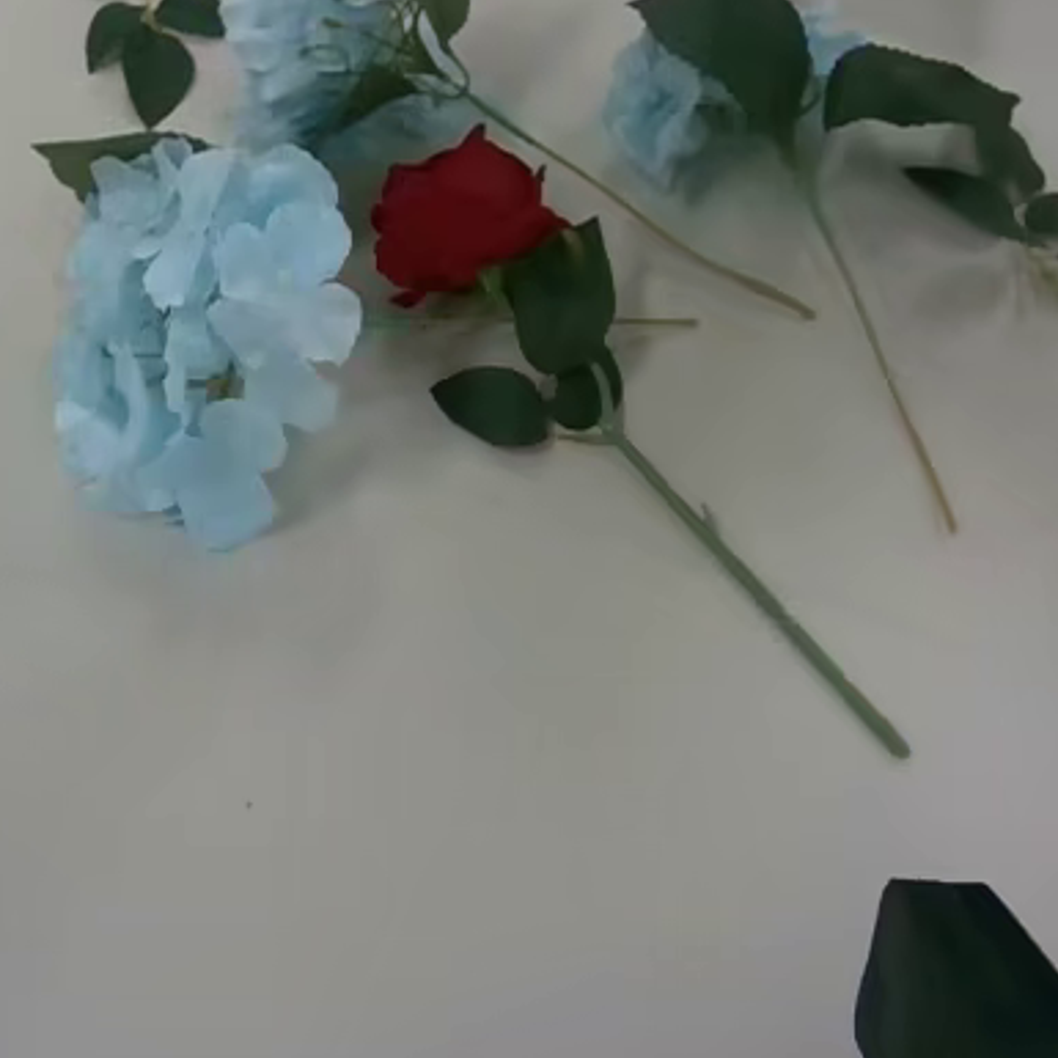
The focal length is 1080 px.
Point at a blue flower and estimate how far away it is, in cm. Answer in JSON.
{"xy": [196, 320], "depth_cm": 39.7}
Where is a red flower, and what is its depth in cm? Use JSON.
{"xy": [443, 223], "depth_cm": 46.8}
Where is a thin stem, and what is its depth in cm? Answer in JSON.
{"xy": [762, 289], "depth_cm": 52.0}
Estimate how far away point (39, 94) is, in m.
0.600
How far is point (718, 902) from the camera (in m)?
0.367
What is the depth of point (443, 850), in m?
0.376
